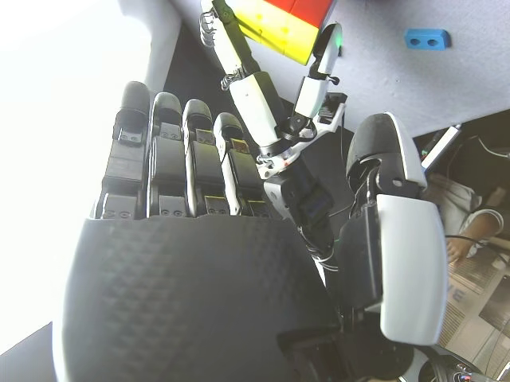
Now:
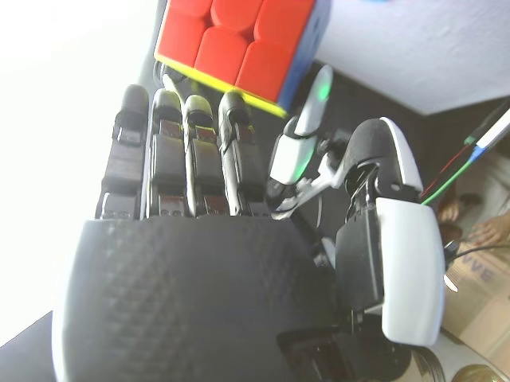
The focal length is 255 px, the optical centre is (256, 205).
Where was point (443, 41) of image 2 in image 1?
[385, 88]
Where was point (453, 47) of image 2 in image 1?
[393, 93]
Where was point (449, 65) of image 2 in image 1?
[393, 106]
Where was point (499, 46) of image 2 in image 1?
[425, 92]
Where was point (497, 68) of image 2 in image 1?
[428, 109]
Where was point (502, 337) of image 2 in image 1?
[478, 355]
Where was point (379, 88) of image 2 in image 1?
[342, 125]
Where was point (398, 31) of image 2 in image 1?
[350, 80]
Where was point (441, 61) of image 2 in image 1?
[386, 103]
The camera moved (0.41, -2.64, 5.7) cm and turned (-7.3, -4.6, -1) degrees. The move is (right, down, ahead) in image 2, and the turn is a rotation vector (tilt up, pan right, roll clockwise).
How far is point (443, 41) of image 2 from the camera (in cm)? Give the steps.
Same point in image 1: (385, 88)
Lens distortion: too large to triangulate
Estimated depth ≈ 34.7 cm
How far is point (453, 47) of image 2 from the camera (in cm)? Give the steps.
Same point in image 1: (393, 93)
Lens distortion: too large to triangulate
Estimated depth ≈ 34.8 cm
